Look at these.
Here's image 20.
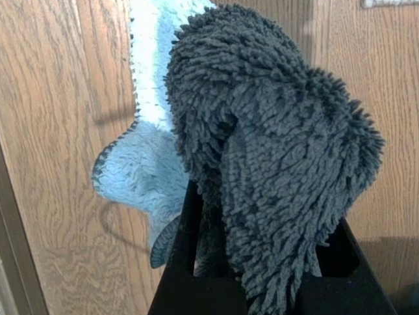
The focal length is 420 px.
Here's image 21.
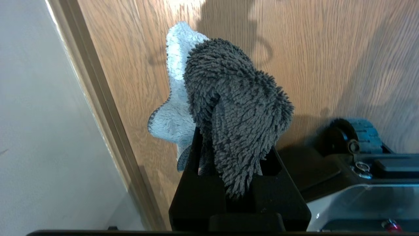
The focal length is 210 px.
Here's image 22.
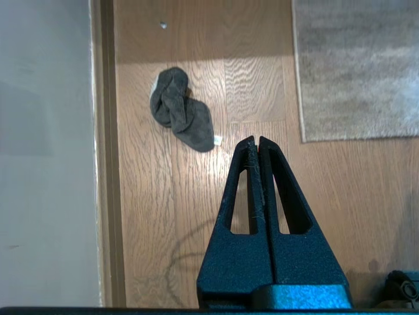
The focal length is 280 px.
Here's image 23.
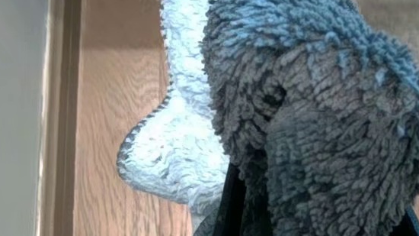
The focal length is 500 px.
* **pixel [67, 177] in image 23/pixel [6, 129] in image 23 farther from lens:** pixel [67, 177] in image 23
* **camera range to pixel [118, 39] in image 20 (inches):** 17
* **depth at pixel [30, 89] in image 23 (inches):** 24
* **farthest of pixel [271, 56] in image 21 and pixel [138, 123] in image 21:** pixel [138, 123] in image 21
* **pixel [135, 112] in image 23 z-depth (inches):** 28
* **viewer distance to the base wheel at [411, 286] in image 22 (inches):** 17
